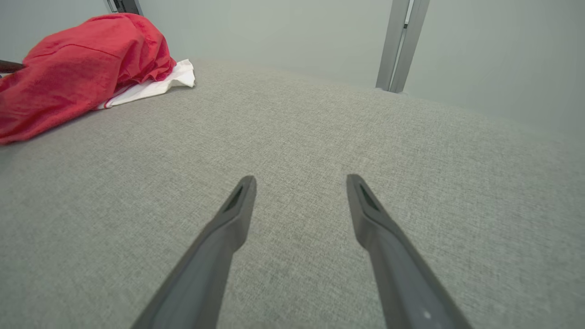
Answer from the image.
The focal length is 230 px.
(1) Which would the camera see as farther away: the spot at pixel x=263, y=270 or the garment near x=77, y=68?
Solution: garment near x=77, y=68
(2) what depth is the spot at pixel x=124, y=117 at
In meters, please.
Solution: 0.272
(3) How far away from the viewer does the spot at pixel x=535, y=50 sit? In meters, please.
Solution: 0.418
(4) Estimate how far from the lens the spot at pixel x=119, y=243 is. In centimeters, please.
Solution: 14.9
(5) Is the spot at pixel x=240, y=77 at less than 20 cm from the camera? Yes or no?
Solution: No
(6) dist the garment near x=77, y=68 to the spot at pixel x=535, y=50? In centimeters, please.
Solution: 76.8
